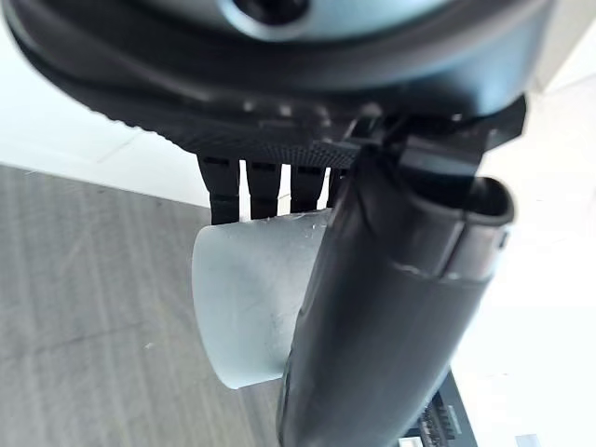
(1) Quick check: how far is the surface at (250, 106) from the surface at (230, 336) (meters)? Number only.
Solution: 0.085
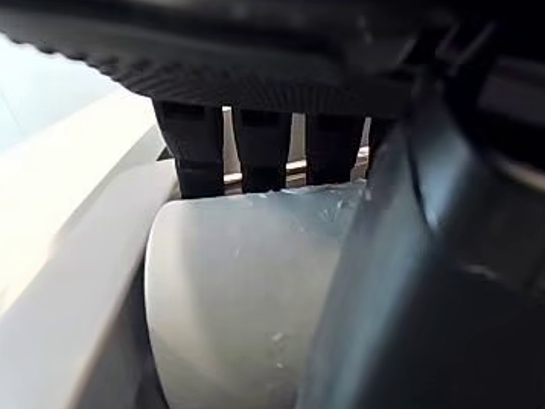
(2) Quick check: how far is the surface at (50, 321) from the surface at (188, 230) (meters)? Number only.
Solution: 0.032
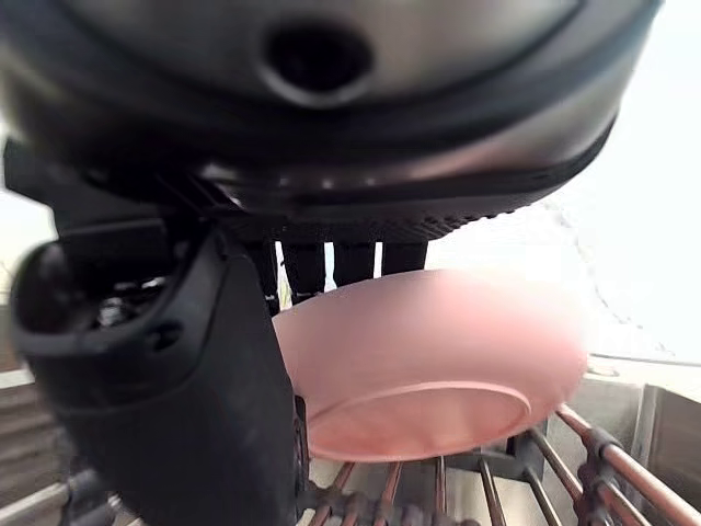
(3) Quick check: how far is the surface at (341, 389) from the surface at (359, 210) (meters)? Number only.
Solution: 0.060
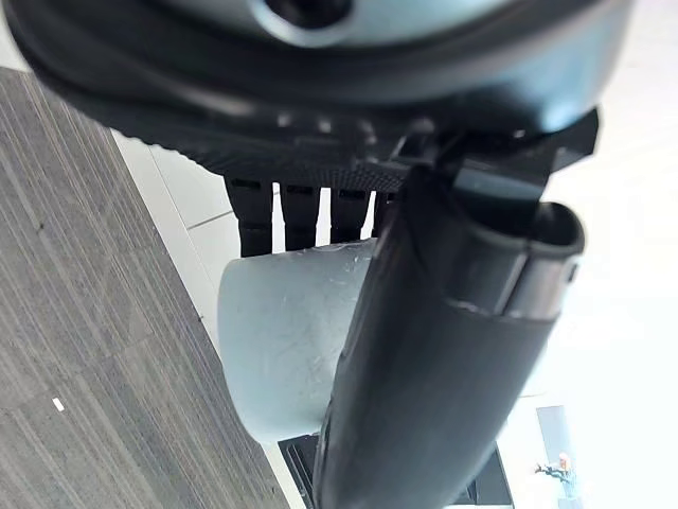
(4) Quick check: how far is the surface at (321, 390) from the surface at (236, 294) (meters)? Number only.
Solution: 0.042
